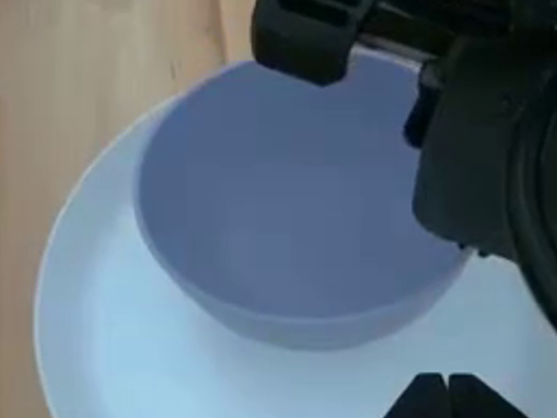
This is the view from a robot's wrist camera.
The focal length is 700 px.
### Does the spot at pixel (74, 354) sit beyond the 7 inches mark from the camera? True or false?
true

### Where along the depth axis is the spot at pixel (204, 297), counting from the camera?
The spot at pixel (204, 297) sits about 29.8 centimeters away.

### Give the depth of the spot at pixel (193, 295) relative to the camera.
I'd say 30.1 centimeters.

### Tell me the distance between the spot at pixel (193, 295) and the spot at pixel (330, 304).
Estimated: 7.1 centimeters.

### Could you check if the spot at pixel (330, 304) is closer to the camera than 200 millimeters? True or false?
false

